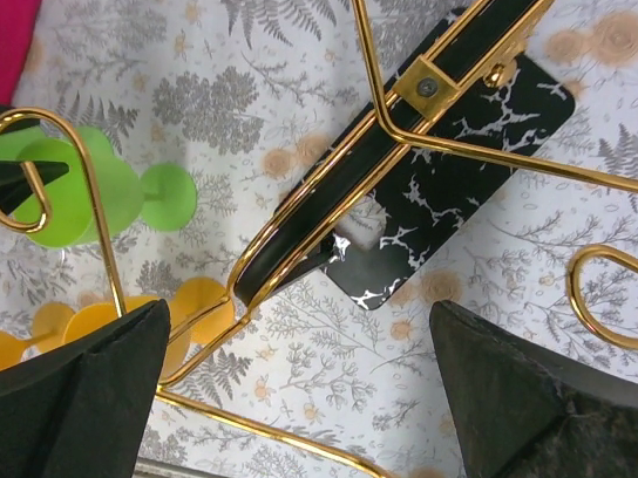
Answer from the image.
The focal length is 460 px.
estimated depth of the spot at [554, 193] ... 42.1 centimetres
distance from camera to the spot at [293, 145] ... 46.7 centimetres
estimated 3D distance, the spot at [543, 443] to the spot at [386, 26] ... 43.2 centimetres
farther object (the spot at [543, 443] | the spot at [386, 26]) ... the spot at [386, 26]
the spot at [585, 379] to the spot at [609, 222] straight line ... 39.6 centimetres
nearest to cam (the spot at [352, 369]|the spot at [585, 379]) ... the spot at [585, 379]
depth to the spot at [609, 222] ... 41.4 centimetres
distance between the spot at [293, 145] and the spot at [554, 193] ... 24.8 centimetres
